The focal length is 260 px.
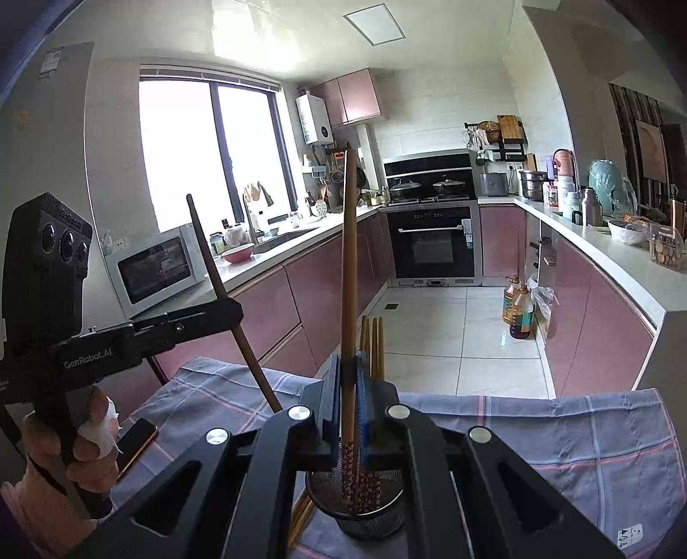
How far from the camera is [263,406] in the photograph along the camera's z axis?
1.299 ft

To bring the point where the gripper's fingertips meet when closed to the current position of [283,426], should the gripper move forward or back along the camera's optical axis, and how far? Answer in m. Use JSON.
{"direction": "back", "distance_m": 0.058}

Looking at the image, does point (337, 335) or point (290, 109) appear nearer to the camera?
point (337, 335)

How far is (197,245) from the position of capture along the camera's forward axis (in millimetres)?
937

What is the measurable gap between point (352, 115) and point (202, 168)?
1614 mm

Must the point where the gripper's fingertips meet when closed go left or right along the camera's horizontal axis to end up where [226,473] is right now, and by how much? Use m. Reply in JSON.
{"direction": "left", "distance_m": 0.033}

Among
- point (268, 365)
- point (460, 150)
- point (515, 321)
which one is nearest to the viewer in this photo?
point (268, 365)

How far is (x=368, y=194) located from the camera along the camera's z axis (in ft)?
8.43

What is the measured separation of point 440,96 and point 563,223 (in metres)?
2.10

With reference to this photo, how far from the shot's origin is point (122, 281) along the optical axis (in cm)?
68.6

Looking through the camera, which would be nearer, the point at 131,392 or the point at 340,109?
the point at 131,392

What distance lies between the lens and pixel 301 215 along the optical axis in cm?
231.1

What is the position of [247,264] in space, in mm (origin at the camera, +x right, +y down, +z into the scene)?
(-427, -145, 1100)

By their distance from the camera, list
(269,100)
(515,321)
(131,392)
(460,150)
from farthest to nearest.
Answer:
(460,150) > (269,100) > (515,321) > (131,392)

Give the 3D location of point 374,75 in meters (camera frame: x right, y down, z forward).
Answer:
(0.316, -2.334, 2.035)

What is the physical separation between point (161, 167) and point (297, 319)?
1233 mm

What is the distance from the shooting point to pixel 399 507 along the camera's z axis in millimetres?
175

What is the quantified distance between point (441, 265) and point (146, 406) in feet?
7.63

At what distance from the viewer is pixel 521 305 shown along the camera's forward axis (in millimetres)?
1388

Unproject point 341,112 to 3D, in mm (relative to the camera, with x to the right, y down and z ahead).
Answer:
(-31, -1903, 2220)

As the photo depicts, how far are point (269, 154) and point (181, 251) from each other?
1.60m

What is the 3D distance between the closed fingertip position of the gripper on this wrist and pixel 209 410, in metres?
0.40

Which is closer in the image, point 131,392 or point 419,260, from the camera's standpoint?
point 131,392

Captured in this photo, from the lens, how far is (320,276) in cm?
149.7

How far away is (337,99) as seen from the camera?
216.2 cm

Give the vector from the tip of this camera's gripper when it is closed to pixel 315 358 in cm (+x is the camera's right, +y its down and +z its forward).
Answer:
(-16.1, 30.0, 130.5)

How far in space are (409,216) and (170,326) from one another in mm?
2291
